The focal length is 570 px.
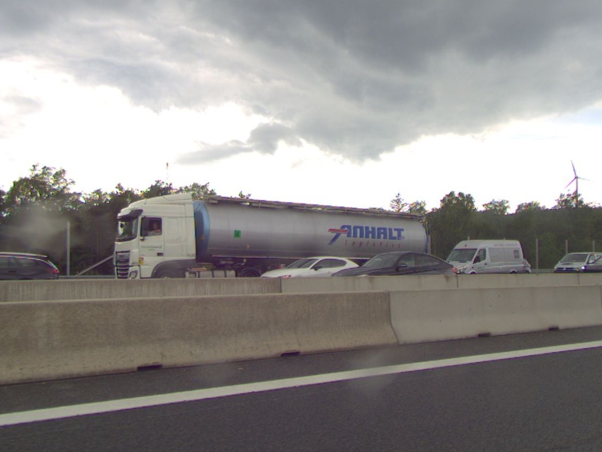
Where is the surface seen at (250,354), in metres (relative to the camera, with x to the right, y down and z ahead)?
(-0.66, 1.58, 7.22)

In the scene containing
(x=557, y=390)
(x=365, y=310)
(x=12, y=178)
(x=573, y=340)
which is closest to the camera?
(x=557, y=390)

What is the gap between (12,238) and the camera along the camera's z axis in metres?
61.7

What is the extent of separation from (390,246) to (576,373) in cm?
2163

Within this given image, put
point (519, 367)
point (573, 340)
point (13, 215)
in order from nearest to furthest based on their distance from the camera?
point (519, 367), point (573, 340), point (13, 215)

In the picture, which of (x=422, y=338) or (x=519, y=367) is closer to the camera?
(x=519, y=367)

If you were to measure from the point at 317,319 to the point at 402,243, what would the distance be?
21802 millimetres

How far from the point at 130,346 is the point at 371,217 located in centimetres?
2290

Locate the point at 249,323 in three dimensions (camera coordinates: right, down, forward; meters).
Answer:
(-0.69, 1.23, 7.45)

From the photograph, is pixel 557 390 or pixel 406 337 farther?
pixel 406 337

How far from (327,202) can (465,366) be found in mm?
19608

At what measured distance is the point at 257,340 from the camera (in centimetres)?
741

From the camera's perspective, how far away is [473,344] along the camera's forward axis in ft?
29.2

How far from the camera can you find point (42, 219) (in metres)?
66.4

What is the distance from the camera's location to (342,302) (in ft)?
27.6

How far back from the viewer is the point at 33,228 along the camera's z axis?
62.7 meters

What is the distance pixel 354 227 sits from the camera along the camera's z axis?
27.5m

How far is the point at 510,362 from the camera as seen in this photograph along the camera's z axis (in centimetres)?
813

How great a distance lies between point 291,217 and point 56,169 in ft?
170

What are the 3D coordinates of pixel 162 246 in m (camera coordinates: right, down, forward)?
(-5.37, 0.75, 21.57)

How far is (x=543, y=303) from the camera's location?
11.4 meters

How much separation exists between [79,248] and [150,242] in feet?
156

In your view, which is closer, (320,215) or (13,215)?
(320,215)
